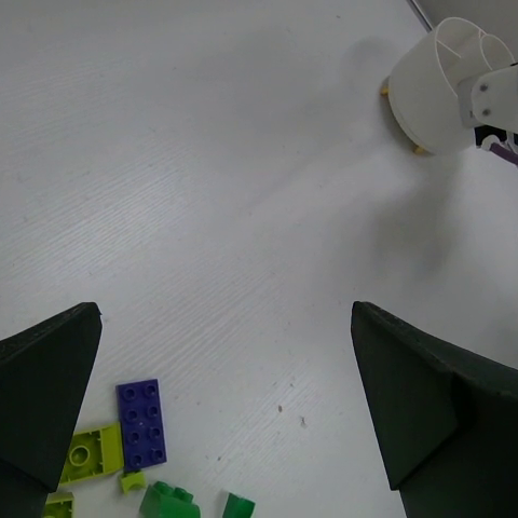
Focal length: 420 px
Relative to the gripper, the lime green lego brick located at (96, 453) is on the left.
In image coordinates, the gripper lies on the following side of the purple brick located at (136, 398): right.
